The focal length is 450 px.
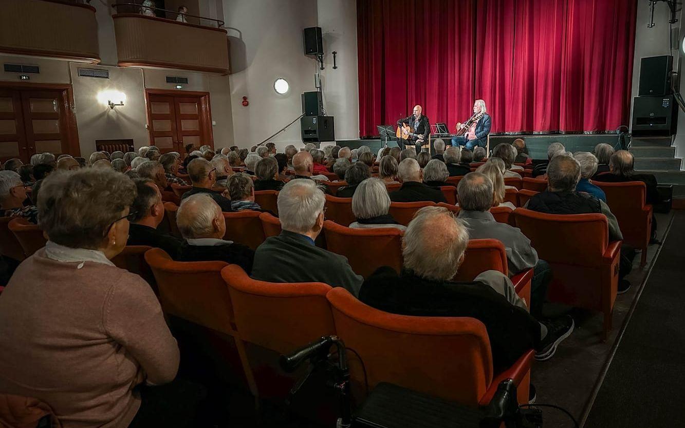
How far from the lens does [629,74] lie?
27.8 ft

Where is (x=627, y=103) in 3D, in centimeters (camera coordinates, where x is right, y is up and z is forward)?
(544, 210, 859)

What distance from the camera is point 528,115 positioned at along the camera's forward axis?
10016 millimetres

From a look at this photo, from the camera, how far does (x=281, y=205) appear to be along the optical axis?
1961 mm

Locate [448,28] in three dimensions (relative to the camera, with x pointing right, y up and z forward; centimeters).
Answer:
(256, 447, 1087)

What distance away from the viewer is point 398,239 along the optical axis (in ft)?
7.52

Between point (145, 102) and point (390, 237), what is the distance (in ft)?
34.8

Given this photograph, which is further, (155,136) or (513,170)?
(155,136)

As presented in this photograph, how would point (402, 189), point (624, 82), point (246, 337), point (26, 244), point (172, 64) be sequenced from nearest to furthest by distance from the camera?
point (246, 337), point (26, 244), point (402, 189), point (624, 82), point (172, 64)

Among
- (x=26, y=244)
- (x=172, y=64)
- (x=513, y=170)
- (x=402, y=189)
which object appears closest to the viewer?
(x=26, y=244)

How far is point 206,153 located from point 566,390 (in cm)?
602

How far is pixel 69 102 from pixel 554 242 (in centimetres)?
1076

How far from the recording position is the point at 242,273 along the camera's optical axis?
1.61 m

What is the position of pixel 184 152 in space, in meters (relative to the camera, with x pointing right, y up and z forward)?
(-4.22, 1.65, 12.02)

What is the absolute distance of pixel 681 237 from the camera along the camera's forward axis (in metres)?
4.52

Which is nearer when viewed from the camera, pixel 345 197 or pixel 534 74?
pixel 345 197

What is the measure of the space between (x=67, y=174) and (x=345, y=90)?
1118cm

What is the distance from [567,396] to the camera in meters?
2.06

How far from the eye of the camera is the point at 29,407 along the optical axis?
1091mm

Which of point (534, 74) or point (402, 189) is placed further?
point (534, 74)

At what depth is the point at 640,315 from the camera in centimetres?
282

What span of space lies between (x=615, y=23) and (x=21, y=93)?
39.5 ft

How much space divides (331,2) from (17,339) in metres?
12.1
